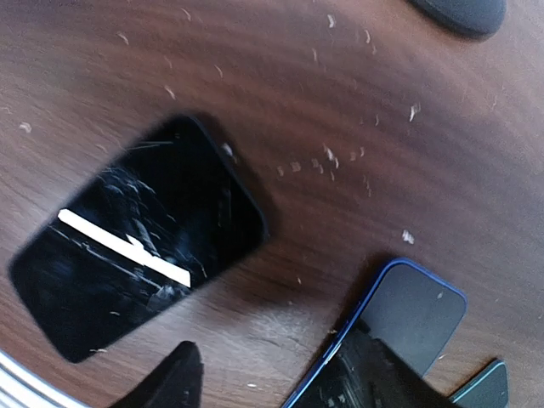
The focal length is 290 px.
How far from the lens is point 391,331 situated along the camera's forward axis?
0.138 meters

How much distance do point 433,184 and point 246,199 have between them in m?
0.103

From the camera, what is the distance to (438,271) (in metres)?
0.149

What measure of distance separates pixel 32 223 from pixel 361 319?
186mm

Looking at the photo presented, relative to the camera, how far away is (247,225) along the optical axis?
0.132 meters

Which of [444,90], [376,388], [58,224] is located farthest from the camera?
[444,90]

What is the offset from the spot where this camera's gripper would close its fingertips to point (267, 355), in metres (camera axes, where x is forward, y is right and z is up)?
(0.047, -0.006, -0.027)

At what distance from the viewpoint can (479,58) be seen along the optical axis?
147 mm

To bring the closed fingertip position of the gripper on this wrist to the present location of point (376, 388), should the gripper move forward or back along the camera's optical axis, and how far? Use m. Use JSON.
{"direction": "back", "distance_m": 0.021}

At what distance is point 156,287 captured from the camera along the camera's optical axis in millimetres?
128

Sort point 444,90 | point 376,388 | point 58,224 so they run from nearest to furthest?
point 376,388, point 58,224, point 444,90

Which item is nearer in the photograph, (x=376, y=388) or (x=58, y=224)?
(x=376, y=388)

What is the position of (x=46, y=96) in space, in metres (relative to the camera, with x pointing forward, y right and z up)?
(0.118, -0.129, 0.059)

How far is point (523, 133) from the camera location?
15.4 cm

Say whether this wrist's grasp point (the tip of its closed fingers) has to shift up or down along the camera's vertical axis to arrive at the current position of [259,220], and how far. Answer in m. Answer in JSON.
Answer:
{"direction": "up", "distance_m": 0.046}

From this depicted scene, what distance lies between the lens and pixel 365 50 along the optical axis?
137mm

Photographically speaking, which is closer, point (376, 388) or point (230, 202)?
point (376, 388)

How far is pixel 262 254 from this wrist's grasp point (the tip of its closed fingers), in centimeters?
5.4

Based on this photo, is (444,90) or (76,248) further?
(444,90)

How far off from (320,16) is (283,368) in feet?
0.635

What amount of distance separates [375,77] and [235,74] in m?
0.073

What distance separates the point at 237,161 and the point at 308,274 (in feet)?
0.212

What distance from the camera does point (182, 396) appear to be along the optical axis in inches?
2.79

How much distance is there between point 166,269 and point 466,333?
7.66 inches

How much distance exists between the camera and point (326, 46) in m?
0.135

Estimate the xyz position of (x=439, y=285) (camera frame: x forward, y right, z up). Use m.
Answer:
(0.138, 0.091, -0.046)

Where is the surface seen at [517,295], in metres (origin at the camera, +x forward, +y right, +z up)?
(0.160, 0.186, -0.072)
